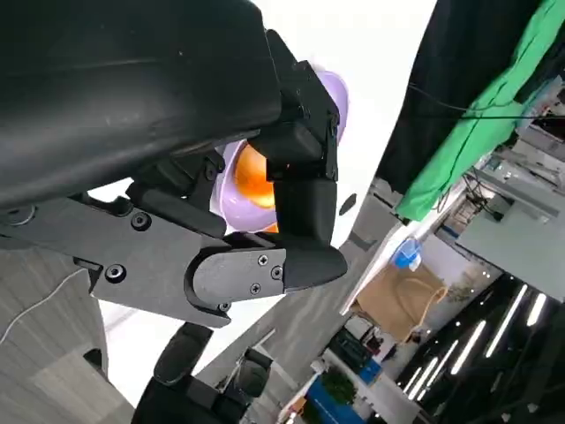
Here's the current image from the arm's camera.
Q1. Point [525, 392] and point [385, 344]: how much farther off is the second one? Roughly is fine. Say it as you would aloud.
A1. One hundred sixty-nine centimetres.

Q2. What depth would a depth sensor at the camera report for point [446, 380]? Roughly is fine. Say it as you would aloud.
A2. Four hundred eighty-six centimetres.

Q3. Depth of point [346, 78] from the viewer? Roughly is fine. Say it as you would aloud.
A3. Forty-one centimetres.

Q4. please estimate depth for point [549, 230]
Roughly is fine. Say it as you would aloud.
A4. One hundred seventeen centimetres.

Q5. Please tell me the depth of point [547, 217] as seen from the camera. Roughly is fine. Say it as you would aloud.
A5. One hundred twenty-one centimetres.

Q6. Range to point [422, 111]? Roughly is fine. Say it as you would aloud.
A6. Seventy-eight centimetres.

